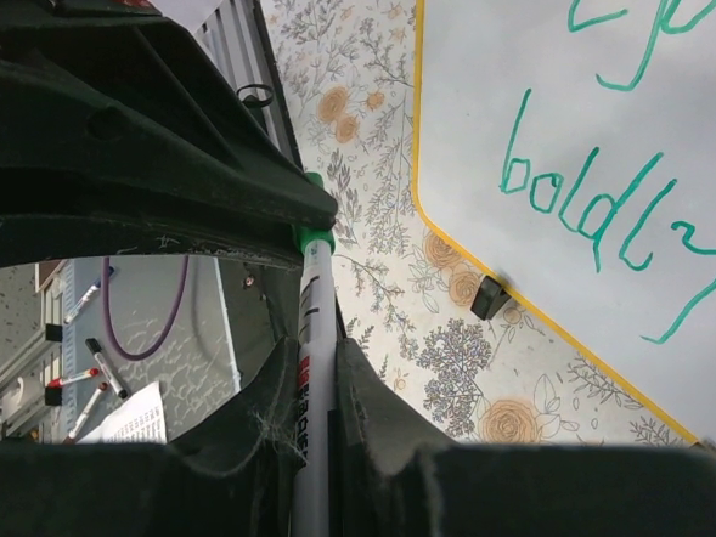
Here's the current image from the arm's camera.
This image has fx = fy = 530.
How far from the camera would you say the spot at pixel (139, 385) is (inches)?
24.9 inches
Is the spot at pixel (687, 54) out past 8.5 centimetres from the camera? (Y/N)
Y
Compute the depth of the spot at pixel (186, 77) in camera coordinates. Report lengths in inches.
6.3 inches
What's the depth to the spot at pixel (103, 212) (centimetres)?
12.8 centimetres
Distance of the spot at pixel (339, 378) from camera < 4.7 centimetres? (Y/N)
N
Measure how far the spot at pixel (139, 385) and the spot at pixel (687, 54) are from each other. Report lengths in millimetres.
626 millimetres
